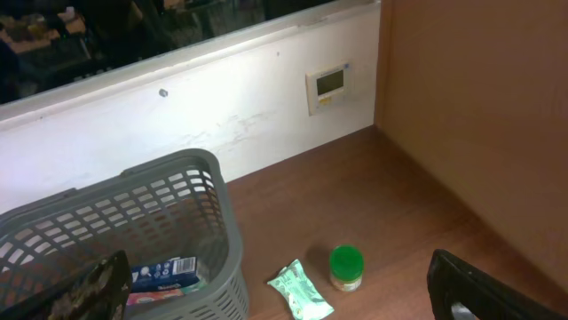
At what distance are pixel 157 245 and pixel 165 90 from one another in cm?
36.0

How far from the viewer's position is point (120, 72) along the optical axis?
59.2cm

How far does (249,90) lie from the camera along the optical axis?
706mm

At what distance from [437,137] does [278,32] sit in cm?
46.3

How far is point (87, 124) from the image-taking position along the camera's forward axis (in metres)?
0.61

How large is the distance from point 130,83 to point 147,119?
91mm

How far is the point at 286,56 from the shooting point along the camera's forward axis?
0.69 metres

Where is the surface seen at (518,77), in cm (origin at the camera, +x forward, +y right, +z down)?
(48.6, 40.5, -13.9)

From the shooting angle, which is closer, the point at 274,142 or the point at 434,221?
the point at 434,221

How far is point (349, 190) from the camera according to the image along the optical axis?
77.9 centimetres

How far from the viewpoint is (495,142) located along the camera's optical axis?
22.32 inches

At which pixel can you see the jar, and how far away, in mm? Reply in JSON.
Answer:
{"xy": [345, 268], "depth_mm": 548}

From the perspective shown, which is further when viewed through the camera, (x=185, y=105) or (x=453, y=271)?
(x=185, y=105)

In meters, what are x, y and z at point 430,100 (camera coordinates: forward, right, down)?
(0.693, 0.361, -0.143)

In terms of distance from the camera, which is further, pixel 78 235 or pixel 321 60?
pixel 321 60

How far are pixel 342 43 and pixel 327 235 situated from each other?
476mm

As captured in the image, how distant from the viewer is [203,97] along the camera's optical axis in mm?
673

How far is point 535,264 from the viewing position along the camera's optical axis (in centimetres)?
57.3

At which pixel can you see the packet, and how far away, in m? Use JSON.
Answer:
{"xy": [300, 289], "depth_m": 0.587}
